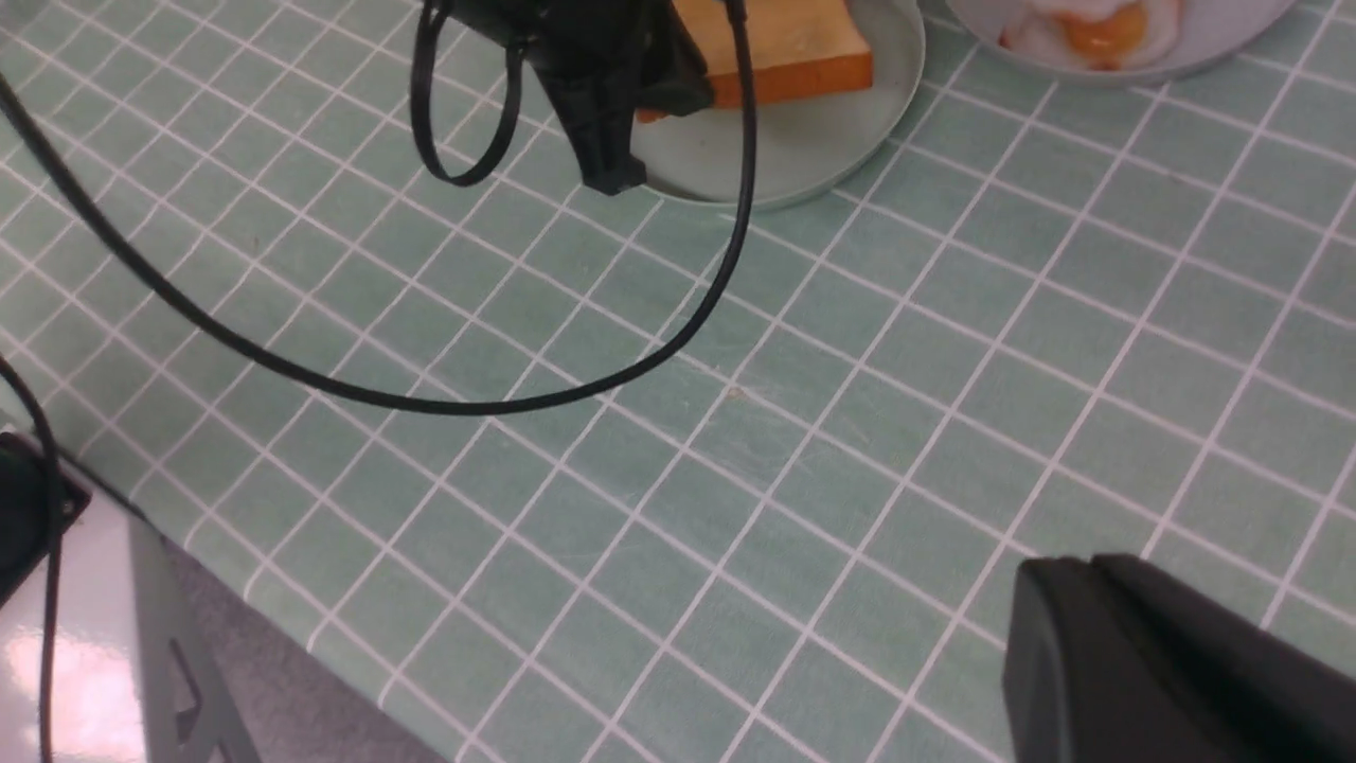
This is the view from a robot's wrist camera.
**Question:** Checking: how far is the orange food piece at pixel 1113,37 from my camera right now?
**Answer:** 490 mm.

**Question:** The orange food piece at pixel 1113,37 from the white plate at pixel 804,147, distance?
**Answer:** roughly 164 mm

